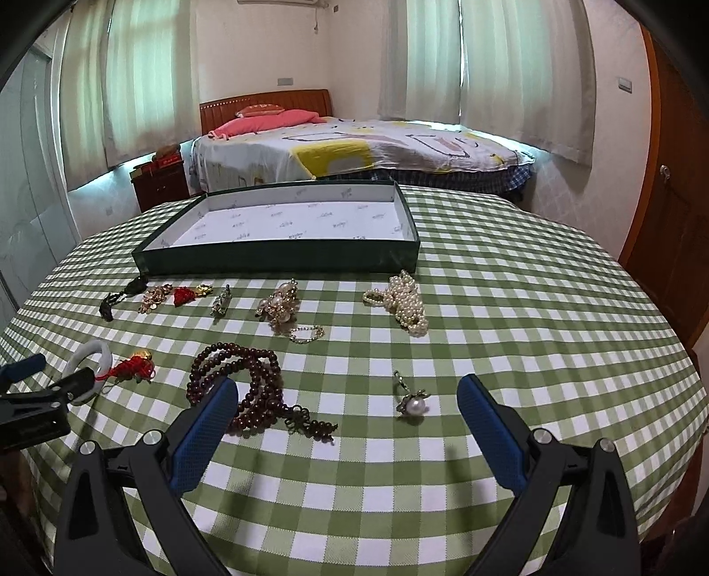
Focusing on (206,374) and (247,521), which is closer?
(247,521)

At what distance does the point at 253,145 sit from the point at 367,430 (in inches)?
34.18

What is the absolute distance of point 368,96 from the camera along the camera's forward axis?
1.962 m

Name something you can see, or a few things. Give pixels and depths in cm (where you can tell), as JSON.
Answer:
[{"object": "dark red wooden bead strand", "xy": [247, 390]}, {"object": "small pearl-and-metal brooch", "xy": [412, 402], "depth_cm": 14.2}, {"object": "green-and-white checked cloth", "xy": [510, 310], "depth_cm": 21.3}]

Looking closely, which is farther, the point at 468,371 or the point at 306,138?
the point at 306,138

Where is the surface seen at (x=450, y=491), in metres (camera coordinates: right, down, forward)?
(0.054, 0.096, 0.108)

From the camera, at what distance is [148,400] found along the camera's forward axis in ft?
0.489

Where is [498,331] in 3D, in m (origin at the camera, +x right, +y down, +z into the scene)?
(0.124, 0.022, 0.195)

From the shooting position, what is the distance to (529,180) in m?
1.251

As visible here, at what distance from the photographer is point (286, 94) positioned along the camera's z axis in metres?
2.089

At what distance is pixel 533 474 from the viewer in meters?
0.048

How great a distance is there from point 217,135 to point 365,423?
2356 millimetres

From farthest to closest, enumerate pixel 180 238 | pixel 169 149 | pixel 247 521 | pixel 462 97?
pixel 169 149, pixel 462 97, pixel 180 238, pixel 247 521

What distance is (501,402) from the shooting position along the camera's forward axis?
146 millimetres

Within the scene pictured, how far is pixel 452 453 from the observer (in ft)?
0.411

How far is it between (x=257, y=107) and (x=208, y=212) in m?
2.082

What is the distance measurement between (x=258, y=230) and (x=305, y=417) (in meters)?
0.276

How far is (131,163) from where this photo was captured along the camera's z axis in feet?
5.176
